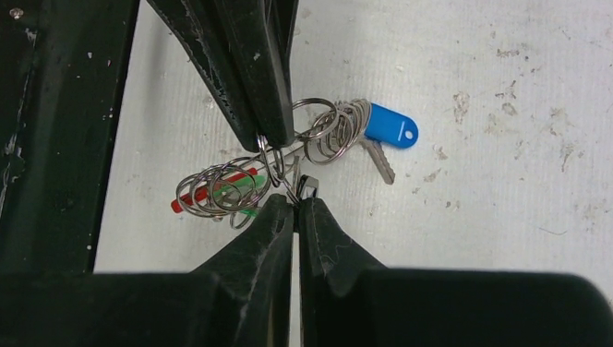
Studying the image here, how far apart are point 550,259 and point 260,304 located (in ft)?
0.819

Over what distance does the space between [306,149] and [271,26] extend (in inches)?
5.61

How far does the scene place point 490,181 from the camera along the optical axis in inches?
10.29

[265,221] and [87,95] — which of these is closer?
[265,221]

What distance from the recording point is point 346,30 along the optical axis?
269mm

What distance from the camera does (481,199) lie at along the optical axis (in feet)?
0.855

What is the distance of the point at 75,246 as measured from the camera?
0.260m

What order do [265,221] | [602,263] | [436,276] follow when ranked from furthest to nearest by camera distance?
1. [602,263]
2. [265,221]
3. [436,276]

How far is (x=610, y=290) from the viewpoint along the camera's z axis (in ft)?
0.842

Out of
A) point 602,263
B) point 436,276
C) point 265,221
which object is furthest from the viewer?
point 602,263

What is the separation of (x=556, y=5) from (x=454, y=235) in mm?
174

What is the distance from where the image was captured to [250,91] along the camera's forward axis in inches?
4.18

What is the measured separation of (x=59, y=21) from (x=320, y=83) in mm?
186

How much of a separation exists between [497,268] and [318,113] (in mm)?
151

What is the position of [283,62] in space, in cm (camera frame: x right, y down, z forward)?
(-0.7, -3.3, 11.9)

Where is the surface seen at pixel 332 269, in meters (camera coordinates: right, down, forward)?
(0.005, 0.019, 0.082)

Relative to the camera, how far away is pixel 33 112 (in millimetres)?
265

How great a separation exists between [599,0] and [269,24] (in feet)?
0.926

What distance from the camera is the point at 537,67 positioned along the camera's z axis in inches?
10.50

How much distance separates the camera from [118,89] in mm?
268

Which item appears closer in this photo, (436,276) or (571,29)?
(436,276)

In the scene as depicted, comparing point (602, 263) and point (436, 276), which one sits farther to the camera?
point (602, 263)

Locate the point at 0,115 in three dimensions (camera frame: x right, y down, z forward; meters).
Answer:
(-0.206, -0.039, 0.264)
